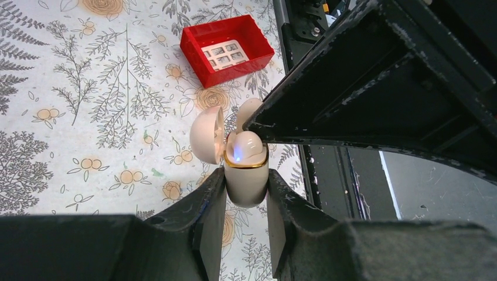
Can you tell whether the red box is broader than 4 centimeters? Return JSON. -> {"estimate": true}
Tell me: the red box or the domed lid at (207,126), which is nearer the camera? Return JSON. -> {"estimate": "domed lid"}
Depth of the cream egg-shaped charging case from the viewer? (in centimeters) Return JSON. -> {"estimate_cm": 11.8}
